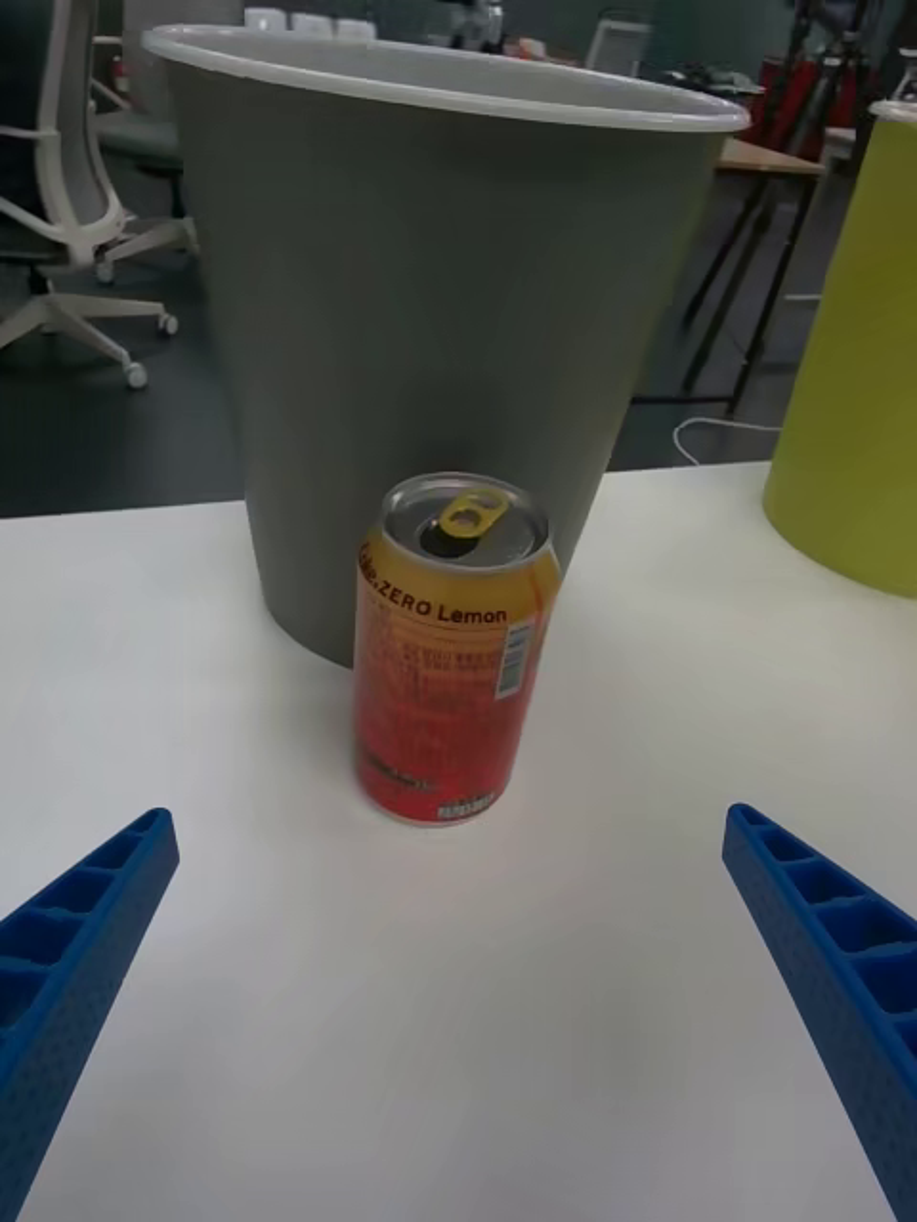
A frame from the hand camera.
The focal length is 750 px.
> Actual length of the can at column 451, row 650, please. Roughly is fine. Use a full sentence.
The true length of the can at column 451, row 650, not its pixel size, is 5 inches.
